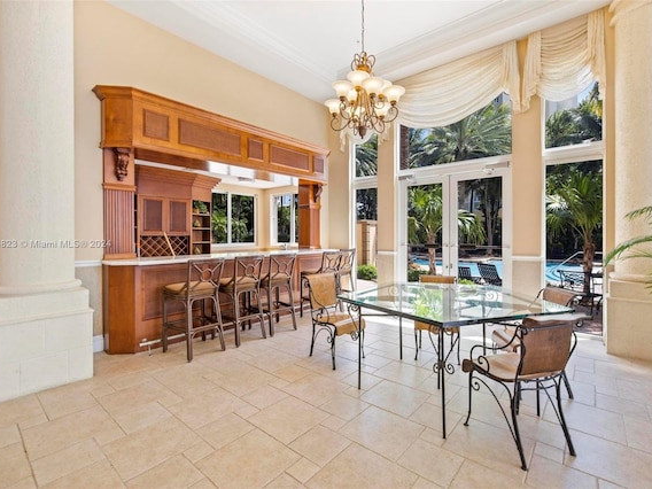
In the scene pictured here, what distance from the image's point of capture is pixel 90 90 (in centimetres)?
348

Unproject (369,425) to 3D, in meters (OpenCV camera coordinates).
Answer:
(0.28, 1.17, 2.18)

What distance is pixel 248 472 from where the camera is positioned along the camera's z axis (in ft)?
5.80

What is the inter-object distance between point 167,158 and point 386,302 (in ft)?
10.4

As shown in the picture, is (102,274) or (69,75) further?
(102,274)

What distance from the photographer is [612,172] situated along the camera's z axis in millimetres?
3672

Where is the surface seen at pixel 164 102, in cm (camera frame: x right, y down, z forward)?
(-178, -157, 375)

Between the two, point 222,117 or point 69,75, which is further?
point 222,117

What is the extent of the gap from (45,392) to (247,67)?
4.55m

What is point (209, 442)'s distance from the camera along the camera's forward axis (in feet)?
6.63

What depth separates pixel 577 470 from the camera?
1.74 m

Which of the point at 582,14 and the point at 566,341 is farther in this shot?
the point at 582,14

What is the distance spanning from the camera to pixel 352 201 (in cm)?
627

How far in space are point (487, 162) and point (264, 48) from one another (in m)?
3.41

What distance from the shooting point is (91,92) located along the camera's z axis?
348cm

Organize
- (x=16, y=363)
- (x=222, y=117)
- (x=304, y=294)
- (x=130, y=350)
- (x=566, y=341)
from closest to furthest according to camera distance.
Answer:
(x=566, y=341) → (x=16, y=363) → (x=130, y=350) → (x=222, y=117) → (x=304, y=294)

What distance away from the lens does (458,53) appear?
4574 millimetres

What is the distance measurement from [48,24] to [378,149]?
4.37m

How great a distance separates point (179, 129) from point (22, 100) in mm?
1439

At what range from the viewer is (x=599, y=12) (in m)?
3.67

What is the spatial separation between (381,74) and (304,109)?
148 centimetres

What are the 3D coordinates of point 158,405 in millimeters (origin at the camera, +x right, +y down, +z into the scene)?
(-1209, 1170, 2457)

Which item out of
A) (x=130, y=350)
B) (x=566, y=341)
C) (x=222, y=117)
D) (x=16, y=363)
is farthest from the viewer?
(x=222, y=117)
